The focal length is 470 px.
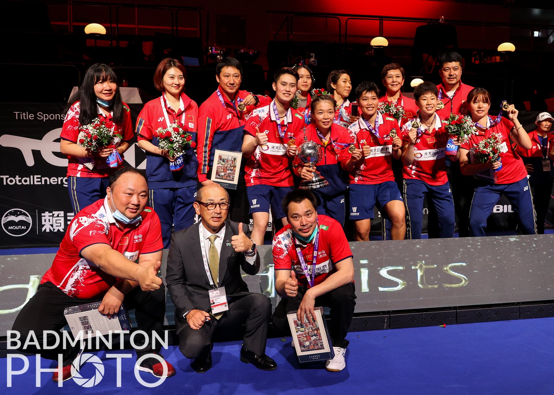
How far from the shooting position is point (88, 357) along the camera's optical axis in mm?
3248

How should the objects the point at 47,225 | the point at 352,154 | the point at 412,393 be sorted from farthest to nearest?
the point at 47,225 → the point at 352,154 → the point at 412,393

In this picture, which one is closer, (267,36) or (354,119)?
(354,119)

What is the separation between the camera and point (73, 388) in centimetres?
287

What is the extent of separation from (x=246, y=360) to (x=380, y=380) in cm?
90

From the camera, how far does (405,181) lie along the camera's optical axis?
191 inches

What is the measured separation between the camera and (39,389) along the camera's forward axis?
2.84 metres

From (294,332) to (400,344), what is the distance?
96 cm

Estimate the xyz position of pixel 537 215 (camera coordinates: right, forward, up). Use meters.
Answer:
(3.35, 6.05, -0.24)

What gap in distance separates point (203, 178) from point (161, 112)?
69cm

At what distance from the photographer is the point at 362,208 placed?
4.69 meters

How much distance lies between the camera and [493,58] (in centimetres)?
957

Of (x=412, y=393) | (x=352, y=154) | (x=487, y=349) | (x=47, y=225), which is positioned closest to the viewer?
(x=412, y=393)

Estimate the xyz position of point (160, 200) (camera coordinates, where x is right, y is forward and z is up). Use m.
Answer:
(-1.03, 4.14, -0.02)

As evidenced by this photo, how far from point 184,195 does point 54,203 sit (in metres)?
2.82

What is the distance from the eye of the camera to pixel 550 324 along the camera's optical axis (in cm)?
388

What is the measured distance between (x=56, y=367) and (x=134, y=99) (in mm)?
4741

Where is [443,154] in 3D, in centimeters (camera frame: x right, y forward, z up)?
(169, 478, 44)

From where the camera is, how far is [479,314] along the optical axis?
3.92 meters

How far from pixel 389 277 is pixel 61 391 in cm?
244

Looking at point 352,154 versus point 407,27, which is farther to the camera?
point 407,27

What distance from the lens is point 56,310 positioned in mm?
2957

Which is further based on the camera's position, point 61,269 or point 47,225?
point 47,225
